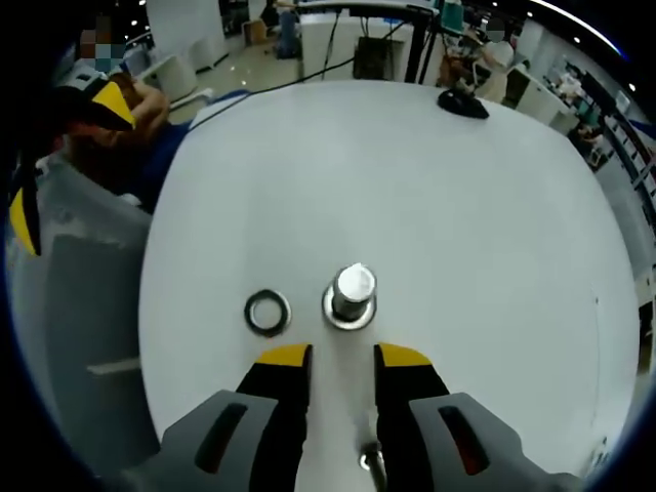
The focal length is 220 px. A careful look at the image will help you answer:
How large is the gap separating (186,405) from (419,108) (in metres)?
0.461

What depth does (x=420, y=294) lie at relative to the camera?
15.3cm

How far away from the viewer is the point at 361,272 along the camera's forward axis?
0.091m

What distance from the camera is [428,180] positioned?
20.1 cm

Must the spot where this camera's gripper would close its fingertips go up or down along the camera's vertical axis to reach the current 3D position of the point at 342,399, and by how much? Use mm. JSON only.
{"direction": "down", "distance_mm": 40}

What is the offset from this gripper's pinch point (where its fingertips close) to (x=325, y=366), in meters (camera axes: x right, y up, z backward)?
(-0.011, -0.018, -0.007)

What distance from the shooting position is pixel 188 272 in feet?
0.523

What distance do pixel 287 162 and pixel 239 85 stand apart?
2920mm

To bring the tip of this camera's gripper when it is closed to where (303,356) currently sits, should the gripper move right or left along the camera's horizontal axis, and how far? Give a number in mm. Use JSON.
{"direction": "left", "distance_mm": 18}

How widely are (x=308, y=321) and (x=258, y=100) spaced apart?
0.337 meters

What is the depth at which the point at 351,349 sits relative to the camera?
0.453ft

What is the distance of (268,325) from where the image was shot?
5.67 inches

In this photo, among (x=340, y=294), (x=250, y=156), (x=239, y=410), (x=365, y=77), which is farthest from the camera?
(x=365, y=77)

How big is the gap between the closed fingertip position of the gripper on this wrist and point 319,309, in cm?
3.5

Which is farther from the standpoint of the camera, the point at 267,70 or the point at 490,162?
the point at 267,70

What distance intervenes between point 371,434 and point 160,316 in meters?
0.198

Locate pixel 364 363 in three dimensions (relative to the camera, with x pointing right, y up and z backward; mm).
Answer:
(20, -78, -134)

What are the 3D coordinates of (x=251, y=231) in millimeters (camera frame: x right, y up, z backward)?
(-72, 16, -176)

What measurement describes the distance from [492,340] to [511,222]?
0.134 metres

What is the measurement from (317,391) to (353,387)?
0.025 metres

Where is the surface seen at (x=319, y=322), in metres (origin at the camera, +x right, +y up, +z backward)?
(-0.011, -0.051, -0.146)

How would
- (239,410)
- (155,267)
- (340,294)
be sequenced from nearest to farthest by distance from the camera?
(239,410)
(340,294)
(155,267)

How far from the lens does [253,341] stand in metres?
0.139

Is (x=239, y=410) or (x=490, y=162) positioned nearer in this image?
(x=239, y=410)

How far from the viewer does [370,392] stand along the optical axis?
0.125 meters

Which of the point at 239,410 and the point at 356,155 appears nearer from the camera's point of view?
the point at 239,410

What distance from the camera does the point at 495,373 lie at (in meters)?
0.122
